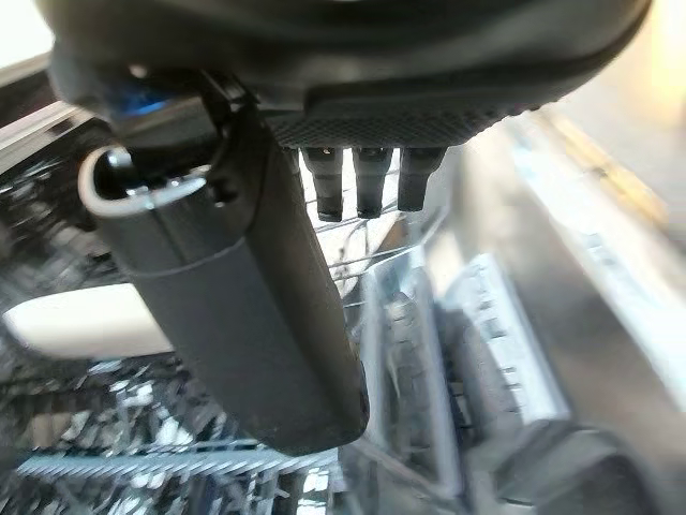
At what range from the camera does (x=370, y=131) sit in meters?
0.066

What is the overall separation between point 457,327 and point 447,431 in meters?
0.080

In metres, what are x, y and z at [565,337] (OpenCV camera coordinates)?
(0.118, 0.036, 0.170)

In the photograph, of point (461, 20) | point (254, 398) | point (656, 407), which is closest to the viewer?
point (461, 20)

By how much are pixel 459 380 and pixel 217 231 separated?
0.645 feet

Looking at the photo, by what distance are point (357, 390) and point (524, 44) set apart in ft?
0.263

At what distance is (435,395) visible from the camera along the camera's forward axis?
0.607 ft

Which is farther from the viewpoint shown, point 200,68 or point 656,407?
point 656,407

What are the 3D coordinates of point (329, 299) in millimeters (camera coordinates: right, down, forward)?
(-2, 7, 74)

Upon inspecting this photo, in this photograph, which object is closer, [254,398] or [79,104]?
[79,104]

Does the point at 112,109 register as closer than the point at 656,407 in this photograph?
Yes

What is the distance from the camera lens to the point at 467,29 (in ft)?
0.140

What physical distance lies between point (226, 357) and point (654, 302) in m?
0.174

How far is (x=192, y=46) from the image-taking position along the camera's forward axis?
44mm

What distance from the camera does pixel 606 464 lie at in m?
0.134

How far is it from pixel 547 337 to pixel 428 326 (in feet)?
0.223

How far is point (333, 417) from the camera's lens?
3.25 inches

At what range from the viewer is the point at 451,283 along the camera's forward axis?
0.263 m

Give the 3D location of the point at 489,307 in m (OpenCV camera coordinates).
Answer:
(0.101, 0.026, 0.221)

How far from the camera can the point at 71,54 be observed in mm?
43

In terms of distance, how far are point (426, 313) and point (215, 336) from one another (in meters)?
0.190

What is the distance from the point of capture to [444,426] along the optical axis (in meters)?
0.170

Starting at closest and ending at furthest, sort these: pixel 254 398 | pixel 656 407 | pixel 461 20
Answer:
pixel 461 20 < pixel 254 398 < pixel 656 407
